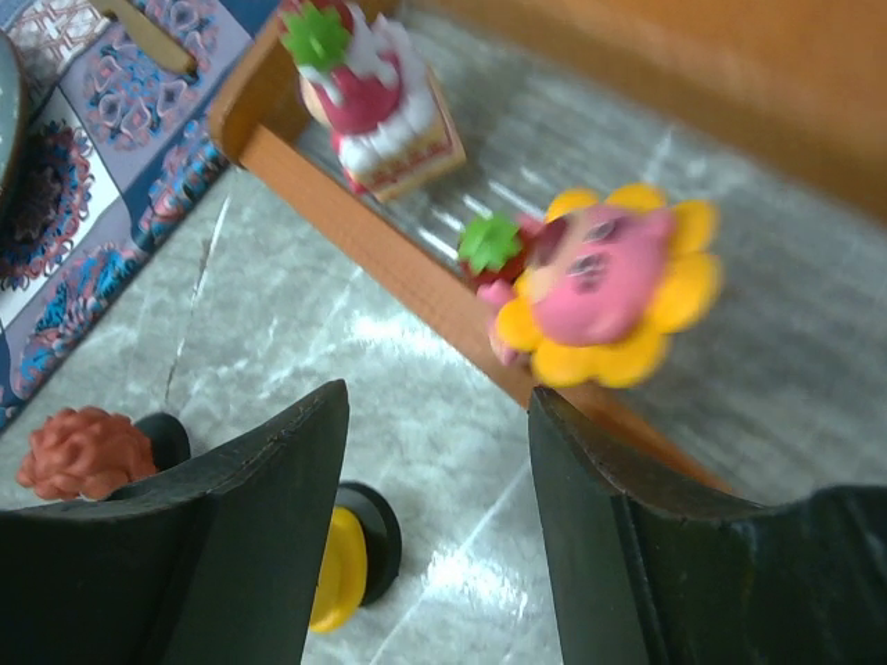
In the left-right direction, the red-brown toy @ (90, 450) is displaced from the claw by 5 in left.
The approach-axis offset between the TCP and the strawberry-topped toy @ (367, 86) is 3 in.
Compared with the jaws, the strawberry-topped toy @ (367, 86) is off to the left.
